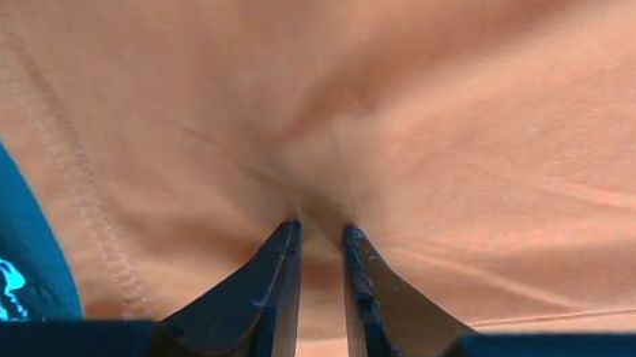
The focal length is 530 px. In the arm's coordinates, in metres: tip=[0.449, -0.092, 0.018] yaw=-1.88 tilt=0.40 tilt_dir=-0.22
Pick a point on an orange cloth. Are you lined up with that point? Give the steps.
Orange cloth: at (478, 51)
Where the gripper would land: (321, 228)
Error right in the picture ~ 0.037 m
Error up in the picture ~ 0.053 m
Picture right, in the arm's axes = (cos(yaw), sin(yaw)) = (cos(-1.88), sin(-1.88)) = (-0.304, -0.953)
Picture up, in the arm's axes = (-sin(yaw), cos(yaw)) = (0.953, -0.304)
Move = error right * picture right + error up * picture up = 0.037 * (-0.304, -0.953) + 0.053 * (0.953, -0.304) = (0.039, -0.051) m
Goal = tip + move = (0.449, -0.092) + (0.039, -0.051) = (0.488, -0.143) m
Length of the move = sqrt(0.039**2 + (-0.051)**2) = 0.064 m
Lined up (within 0.02 m)? 0.064 >= 0.02, so no
